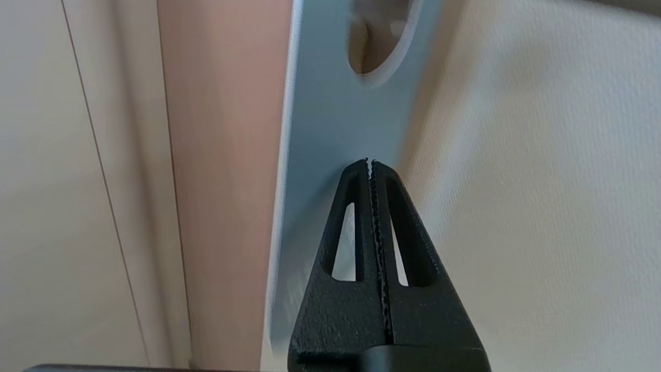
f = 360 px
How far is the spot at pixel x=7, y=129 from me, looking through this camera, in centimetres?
Maybe 40.9 centimetres.
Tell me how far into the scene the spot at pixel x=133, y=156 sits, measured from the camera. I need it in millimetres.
It's about 535 millimetres away.
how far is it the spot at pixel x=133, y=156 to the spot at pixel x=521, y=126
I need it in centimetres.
Around 53.0 centimetres, point to point.
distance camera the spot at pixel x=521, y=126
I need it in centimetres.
Roughly 16.3 centimetres from the viewpoint.
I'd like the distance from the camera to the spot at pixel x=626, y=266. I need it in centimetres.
15.0 centimetres from the camera.
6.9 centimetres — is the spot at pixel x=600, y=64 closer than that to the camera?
Nope
